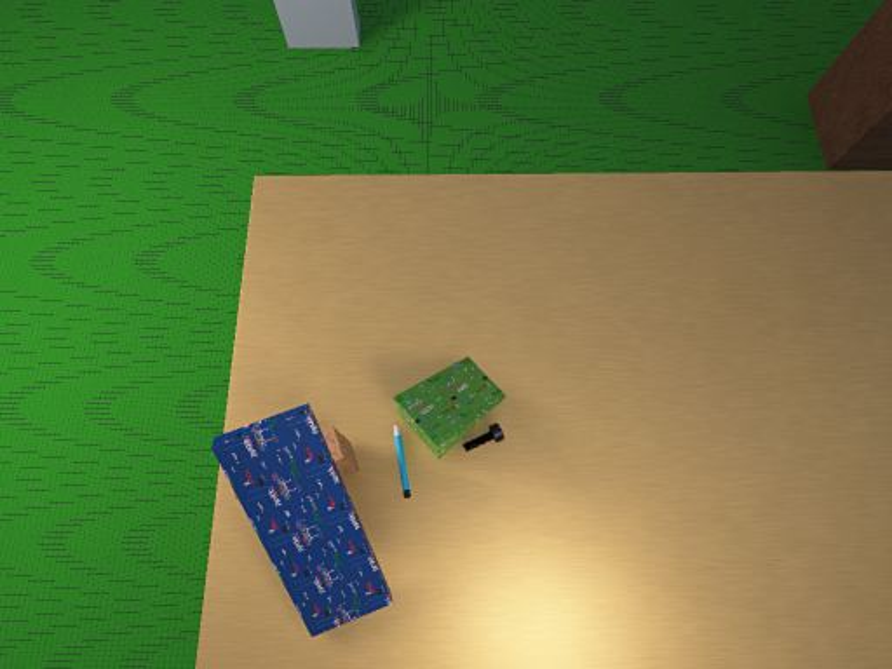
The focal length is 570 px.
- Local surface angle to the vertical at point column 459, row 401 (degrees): 48
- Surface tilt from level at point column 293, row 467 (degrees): 41
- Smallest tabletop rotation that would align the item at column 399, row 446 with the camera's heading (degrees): 11
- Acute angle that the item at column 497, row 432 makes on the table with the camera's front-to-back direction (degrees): 64
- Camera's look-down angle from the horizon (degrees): 71
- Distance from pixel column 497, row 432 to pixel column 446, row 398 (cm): 8
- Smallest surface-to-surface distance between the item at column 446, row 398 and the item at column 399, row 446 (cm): 1
